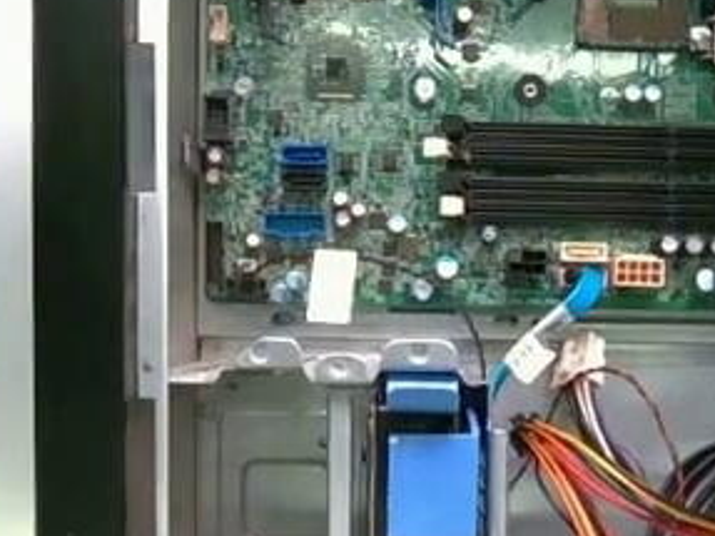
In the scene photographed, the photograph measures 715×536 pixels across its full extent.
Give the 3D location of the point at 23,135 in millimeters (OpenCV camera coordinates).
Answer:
(-127, -49, 396)

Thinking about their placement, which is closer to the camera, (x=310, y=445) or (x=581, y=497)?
(x=581, y=497)

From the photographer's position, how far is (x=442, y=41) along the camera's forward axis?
1.218 feet

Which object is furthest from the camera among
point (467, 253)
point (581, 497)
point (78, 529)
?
point (467, 253)

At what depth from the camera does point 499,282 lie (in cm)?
36.7

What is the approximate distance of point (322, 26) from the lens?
375 mm

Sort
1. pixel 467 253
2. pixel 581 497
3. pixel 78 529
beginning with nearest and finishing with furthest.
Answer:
1. pixel 78 529
2. pixel 581 497
3. pixel 467 253

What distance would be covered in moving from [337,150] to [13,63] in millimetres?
131

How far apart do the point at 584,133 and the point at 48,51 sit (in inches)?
8.20

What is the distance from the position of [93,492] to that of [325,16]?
0.721ft

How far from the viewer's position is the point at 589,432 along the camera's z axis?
34.8 cm

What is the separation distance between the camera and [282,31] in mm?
375

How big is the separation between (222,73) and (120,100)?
16.2cm

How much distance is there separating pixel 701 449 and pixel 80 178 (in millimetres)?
230

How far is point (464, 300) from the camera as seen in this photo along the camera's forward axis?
368 mm

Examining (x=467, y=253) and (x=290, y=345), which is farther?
(x=467, y=253)

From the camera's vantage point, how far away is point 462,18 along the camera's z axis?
1.192 ft

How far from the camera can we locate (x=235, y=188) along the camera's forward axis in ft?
1.221

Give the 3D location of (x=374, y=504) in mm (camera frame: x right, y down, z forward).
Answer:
(4, 56, 228)

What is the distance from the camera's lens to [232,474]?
0.381 meters

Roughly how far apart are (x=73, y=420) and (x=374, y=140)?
0.190m

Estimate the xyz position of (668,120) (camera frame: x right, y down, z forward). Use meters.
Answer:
(0.117, -0.055, 0.368)
